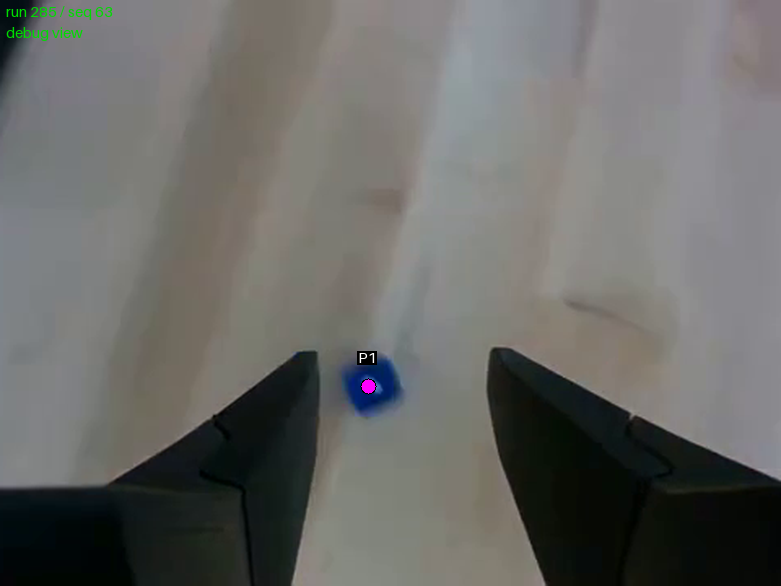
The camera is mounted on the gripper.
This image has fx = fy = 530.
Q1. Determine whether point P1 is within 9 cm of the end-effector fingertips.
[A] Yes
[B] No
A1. [A]

